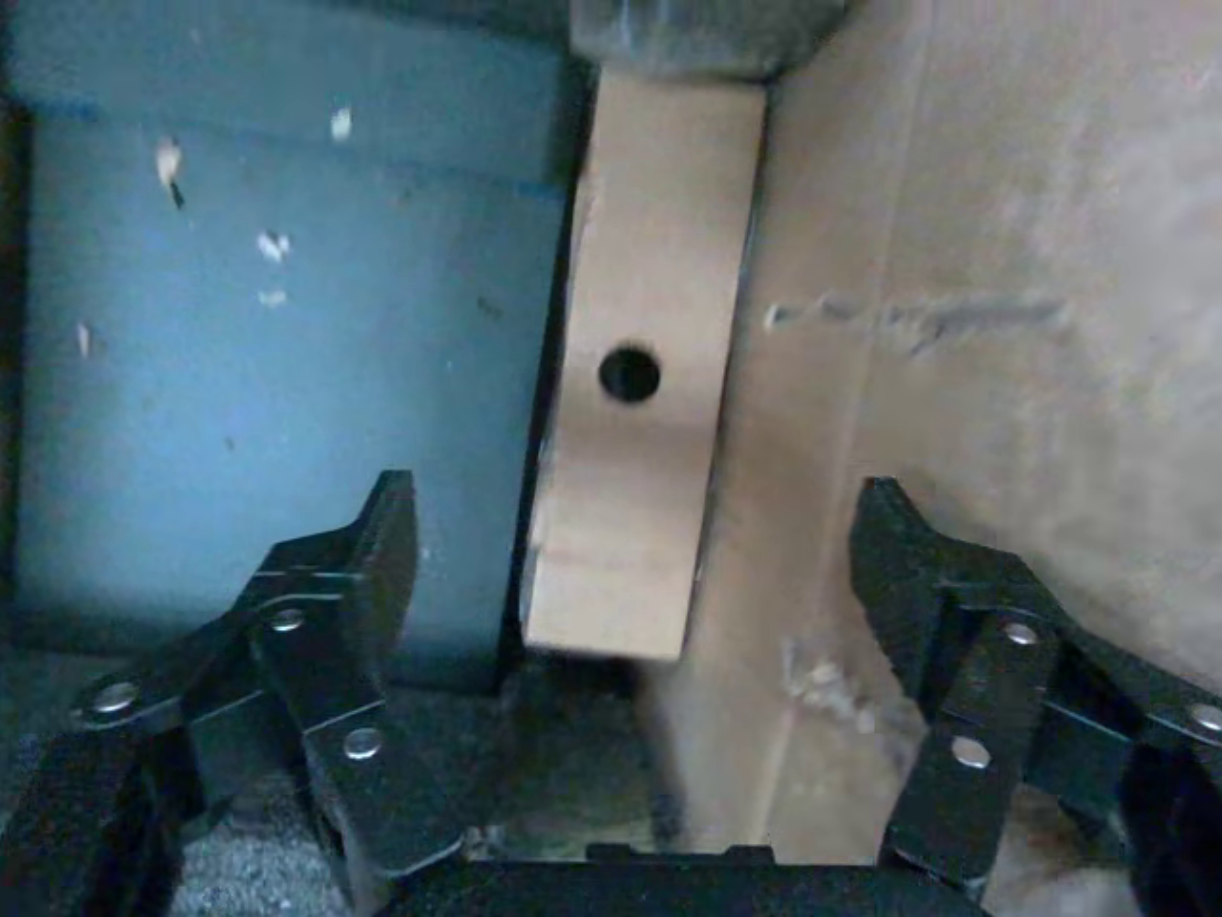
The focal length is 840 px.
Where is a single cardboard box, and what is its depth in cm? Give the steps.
Location: (638, 381)
Edges: (601, 654), (680, 83)
Span in pixels = √((680 - 601)² + (654 - 83)²) = 576 px
Physical span ≈ 18.0 cm
Distance from the camera = focal length · physical span / span in pixels = 840 · 18.0 / 576 = 26.2 cm
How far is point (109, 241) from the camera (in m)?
0.292
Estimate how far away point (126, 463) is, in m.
0.309
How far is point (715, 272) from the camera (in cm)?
25.8
